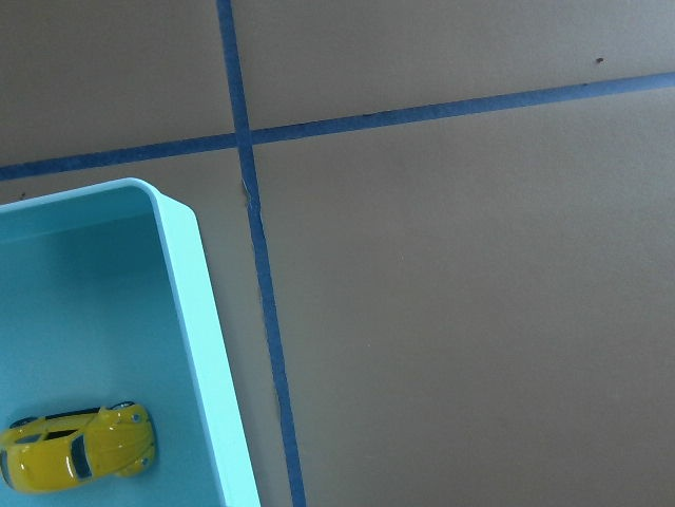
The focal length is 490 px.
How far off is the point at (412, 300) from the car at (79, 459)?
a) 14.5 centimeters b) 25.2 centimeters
b
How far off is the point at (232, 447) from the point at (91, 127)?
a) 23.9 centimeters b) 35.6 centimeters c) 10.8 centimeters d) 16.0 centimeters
a
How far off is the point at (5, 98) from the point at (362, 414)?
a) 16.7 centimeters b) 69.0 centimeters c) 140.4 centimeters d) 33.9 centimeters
d
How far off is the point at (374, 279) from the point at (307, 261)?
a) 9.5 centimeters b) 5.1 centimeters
b
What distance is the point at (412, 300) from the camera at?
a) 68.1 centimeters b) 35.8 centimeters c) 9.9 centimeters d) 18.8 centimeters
b
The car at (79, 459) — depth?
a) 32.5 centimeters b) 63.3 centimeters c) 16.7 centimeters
a
